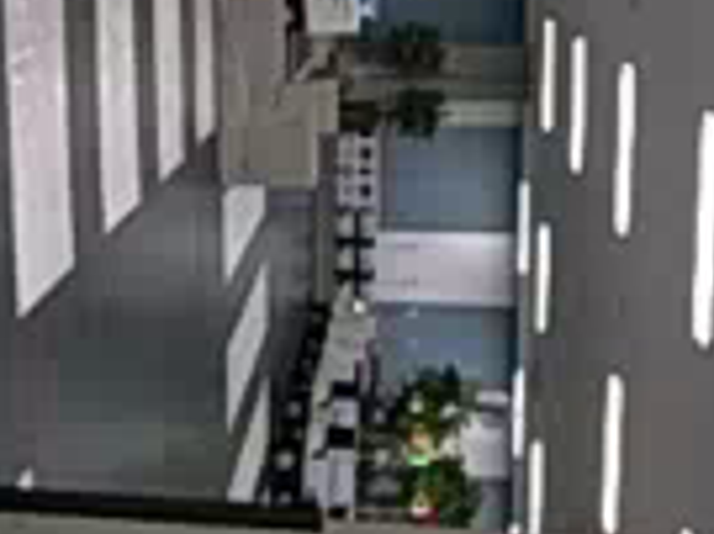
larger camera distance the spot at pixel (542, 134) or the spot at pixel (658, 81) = The spot at pixel (542, 134).
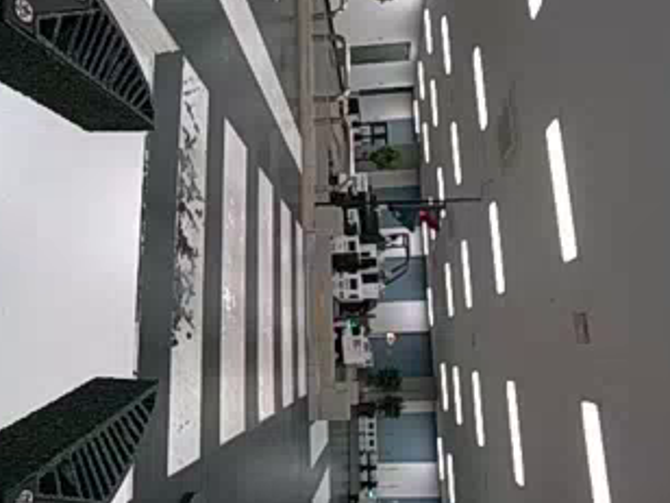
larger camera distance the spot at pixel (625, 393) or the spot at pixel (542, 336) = The spot at pixel (542, 336).
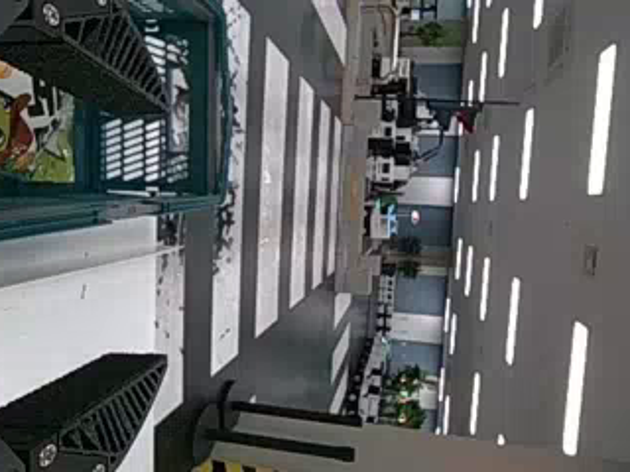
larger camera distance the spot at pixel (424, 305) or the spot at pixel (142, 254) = The spot at pixel (424, 305).
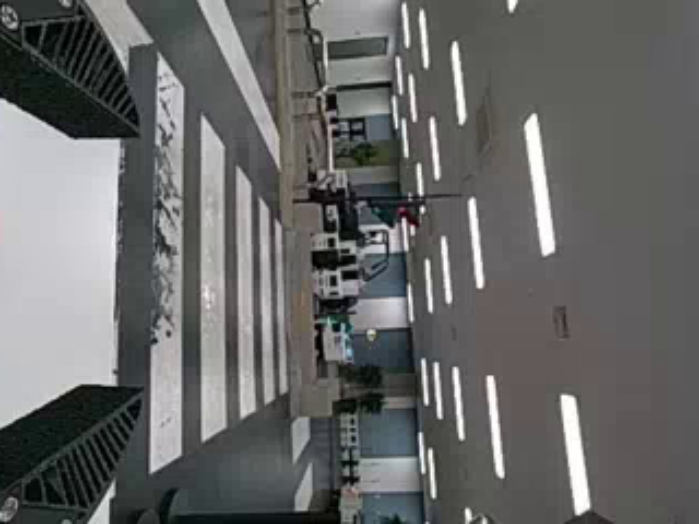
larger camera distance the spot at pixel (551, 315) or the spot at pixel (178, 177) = The spot at pixel (551, 315).
